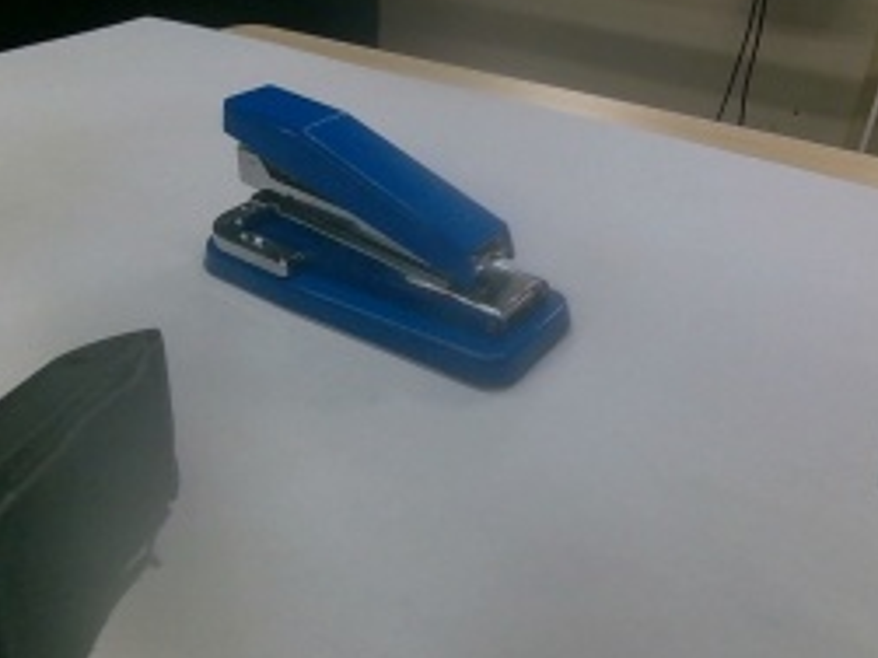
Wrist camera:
Q1. open gripper how much for the stapler at (x=358, y=243)? Answer in cm. Answer in JSON.
A1. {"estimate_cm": 6}

Q2. What distance separates the stapler at (x=358, y=243) from the camera? Answer in cm. Answer in JSON.
A2. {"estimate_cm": 25}

